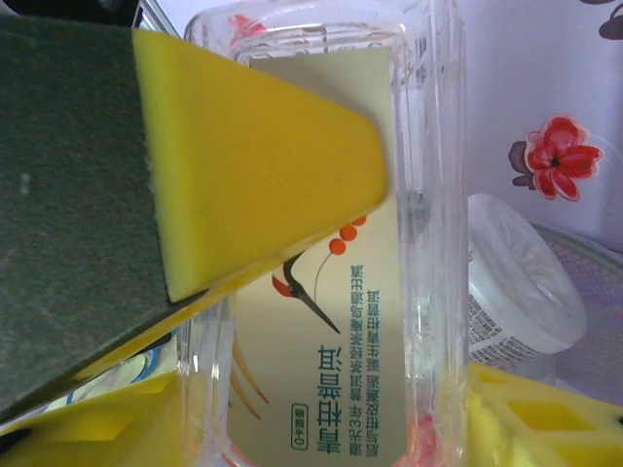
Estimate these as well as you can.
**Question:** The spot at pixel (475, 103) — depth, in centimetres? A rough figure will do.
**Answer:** About 41 centimetres

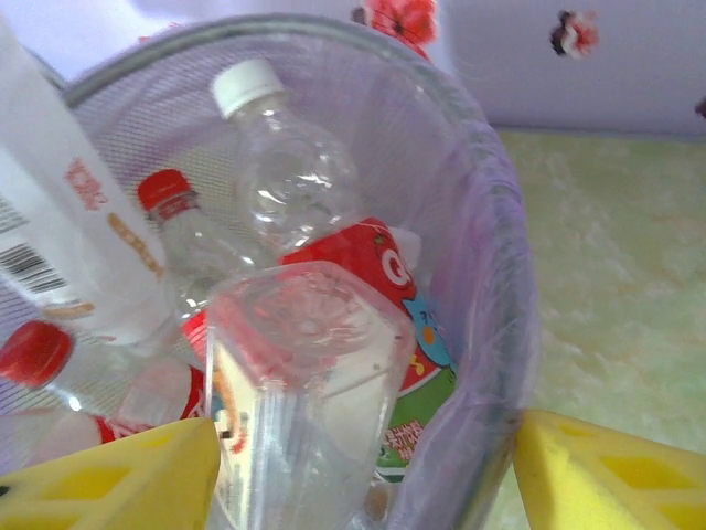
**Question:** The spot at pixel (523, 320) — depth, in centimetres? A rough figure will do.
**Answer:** About 10 centimetres

